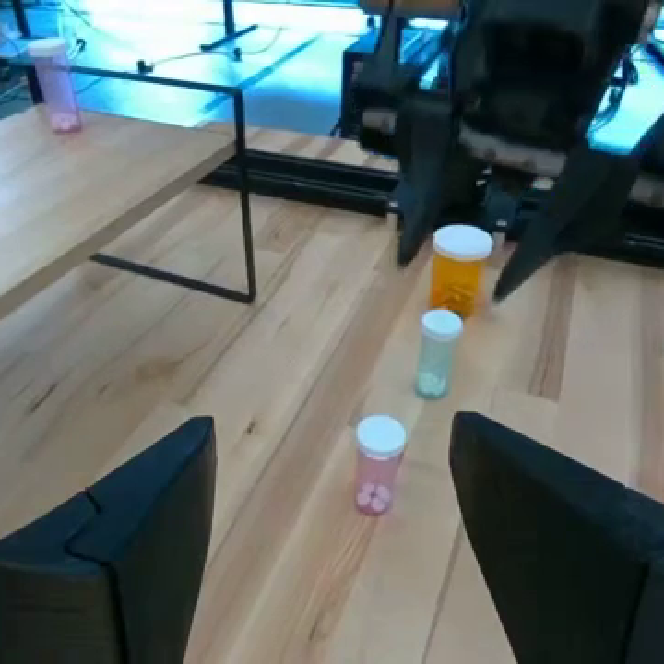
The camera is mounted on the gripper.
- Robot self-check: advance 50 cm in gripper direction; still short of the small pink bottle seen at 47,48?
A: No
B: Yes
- A: No
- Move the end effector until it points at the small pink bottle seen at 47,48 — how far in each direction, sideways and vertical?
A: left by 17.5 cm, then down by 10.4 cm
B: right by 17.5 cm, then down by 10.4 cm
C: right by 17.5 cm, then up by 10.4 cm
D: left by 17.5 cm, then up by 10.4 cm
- D: left by 17.5 cm, then up by 10.4 cm
